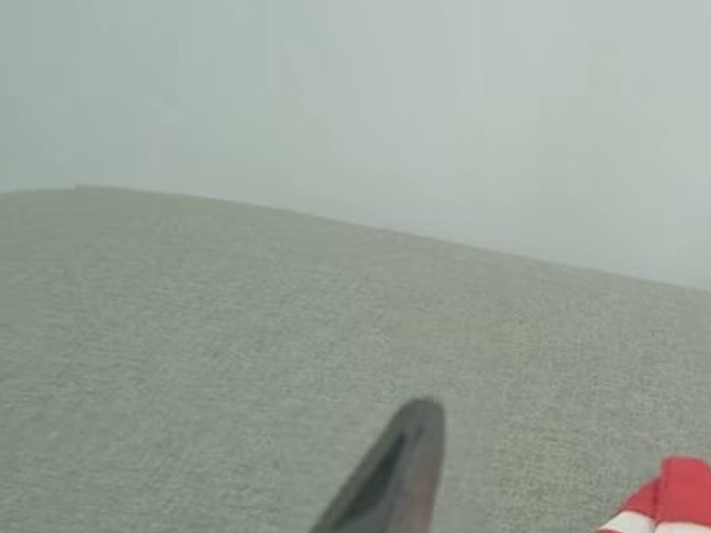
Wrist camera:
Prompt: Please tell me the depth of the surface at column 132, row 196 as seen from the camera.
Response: 0.498 metres

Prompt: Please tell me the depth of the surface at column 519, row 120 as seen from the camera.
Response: 0.566 metres

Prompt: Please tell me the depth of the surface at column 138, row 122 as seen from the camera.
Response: 0.655 metres

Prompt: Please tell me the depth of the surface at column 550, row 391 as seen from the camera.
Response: 0.292 metres

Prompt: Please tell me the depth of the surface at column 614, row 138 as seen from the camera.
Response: 0.548 metres

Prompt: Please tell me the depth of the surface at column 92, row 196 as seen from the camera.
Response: 0.492 metres

